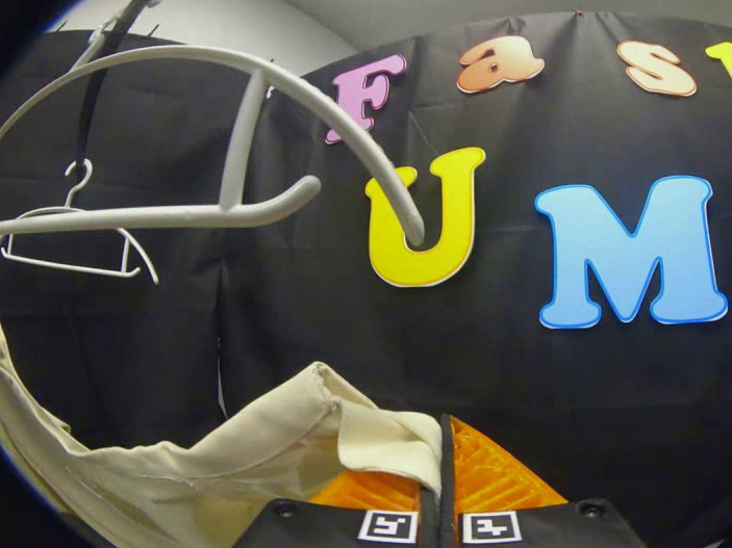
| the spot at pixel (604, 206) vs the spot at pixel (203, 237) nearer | the spot at pixel (604, 206) |
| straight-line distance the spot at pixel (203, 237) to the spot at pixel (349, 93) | 669 mm |
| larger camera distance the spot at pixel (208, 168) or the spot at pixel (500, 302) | the spot at pixel (208, 168) |
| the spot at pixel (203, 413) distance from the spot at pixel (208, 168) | 846 mm |
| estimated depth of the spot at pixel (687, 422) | 280 mm |
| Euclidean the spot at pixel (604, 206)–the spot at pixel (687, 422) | 444 mm |
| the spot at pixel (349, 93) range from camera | 900 mm |
